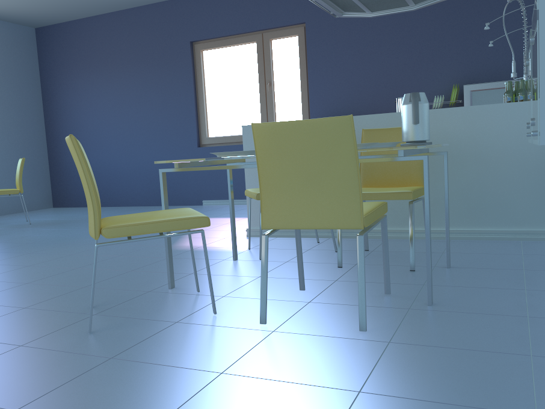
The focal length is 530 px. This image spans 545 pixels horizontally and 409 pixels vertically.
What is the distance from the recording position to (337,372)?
144 centimetres

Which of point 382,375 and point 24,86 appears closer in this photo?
point 382,375

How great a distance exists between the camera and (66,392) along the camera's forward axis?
1.40m

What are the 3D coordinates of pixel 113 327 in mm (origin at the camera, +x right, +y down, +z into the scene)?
(-578, 447, 1930)

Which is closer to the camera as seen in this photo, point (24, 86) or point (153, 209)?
point (153, 209)

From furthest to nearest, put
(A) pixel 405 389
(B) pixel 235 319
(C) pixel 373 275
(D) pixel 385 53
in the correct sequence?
(D) pixel 385 53
(C) pixel 373 275
(B) pixel 235 319
(A) pixel 405 389

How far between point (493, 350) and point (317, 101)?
180 inches

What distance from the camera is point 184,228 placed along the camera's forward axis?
76.5 inches

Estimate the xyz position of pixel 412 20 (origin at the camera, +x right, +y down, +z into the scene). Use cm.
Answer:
(140, -183, 533)

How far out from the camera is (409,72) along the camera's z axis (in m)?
5.40

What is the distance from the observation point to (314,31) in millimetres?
5752

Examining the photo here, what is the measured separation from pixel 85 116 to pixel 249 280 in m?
5.45

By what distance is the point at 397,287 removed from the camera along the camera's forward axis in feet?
7.42

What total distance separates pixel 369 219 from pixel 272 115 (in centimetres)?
443

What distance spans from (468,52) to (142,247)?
11.8ft

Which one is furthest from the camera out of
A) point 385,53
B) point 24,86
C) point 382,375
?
point 24,86

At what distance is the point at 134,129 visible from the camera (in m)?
6.86

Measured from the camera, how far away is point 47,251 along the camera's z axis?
148 inches

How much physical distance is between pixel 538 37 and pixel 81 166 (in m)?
1.50

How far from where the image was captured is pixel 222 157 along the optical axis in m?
2.22

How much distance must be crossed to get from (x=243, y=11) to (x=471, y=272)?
15.0ft

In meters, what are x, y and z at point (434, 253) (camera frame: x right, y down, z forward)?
(0.88, 0.27, 2.91)

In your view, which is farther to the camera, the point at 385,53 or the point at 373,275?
the point at 385,53
